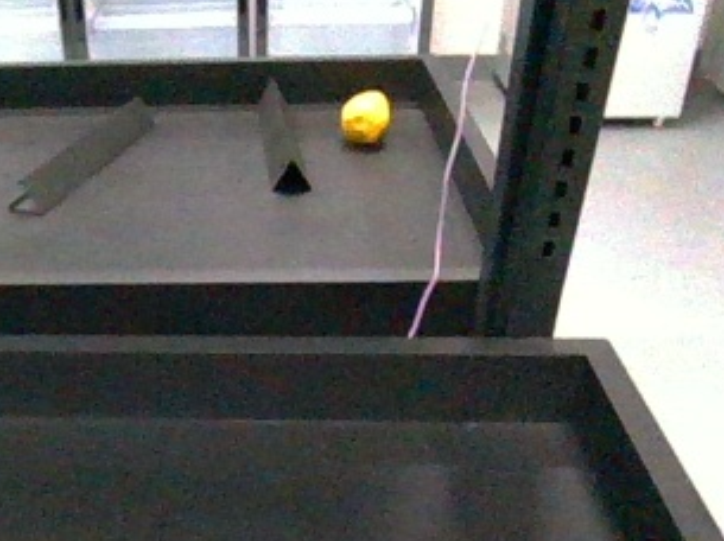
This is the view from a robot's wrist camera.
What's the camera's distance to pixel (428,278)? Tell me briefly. About 885 mm.
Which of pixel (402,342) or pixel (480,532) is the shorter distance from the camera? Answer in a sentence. The nearer one is pixel (480,532).
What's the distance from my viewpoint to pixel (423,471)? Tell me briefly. Around 760 mm.
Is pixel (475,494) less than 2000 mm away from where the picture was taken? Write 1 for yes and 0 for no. 1
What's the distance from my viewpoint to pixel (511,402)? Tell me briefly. Maybe 825 mm.
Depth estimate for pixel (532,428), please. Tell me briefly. 830 mm or so.
